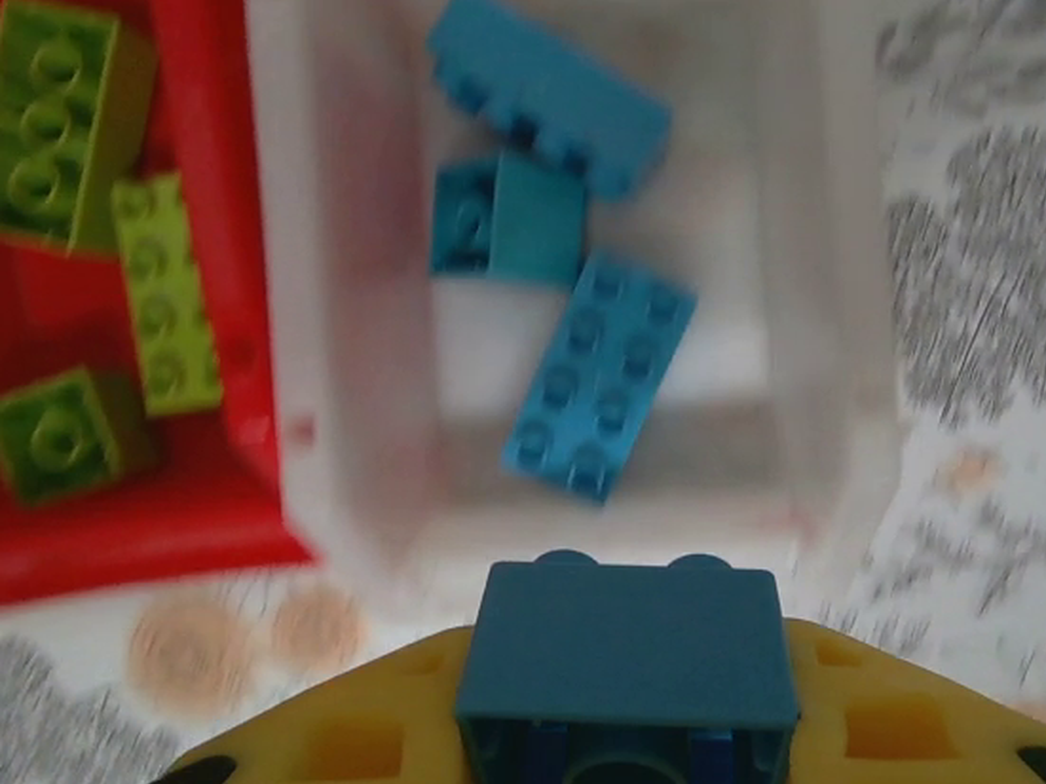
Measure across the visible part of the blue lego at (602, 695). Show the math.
Physical size ≈ 2.9 cm
Edges: (458, 695), (796, 695)
Apparent size = 796 - 458 = 338 px
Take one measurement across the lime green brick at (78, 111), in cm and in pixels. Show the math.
Physical size ≈ 6.5 cm
Edges: (78, 8), (78, 253)
Apparent size = 253 - 8 = 245 px
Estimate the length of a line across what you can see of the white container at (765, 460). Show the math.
Physical size ≈ 11.9 cm
Edges: (270, 277), (884, 244)
Apparent size = √((884 - 270)² + (277 - 244)²) = 615 px
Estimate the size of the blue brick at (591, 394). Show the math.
Physical size ≈ 6.2 cm
Edges: (551, 483), (647, 272)
Apparent size = √((647 - 551)² + (483 - 272)²) = 232 px
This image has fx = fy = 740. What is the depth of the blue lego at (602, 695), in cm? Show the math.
Depth = focal length × physical size / apparent size = 740 × 2.9 / 338 = 6.3 cm
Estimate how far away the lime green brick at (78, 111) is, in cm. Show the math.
Depth = focal length × physical size / apparent size = 740 × 6.5 / 245 = 19.6 cm
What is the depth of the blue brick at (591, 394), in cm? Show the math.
Depth = focal length × physical size / apparent size = 740 × 6.2 / 232 = 19.8 cm
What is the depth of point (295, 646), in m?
0.229
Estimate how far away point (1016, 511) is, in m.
0.217
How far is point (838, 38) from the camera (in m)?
0.140
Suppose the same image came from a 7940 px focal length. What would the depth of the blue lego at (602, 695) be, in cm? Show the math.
Depth = focal length × physical size / apparent size = 7940 × 2.9 / 338 = 68.1 cm
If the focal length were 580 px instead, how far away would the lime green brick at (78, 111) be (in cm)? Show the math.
Depth = focal length × physical size / apparent size = 580 × 6.5 / 245 = 15.4 cm
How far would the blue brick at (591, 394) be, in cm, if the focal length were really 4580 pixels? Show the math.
Depth = focal length × physical size / apparent size = 4580 × 6.2 / 232 = 122.4 cm
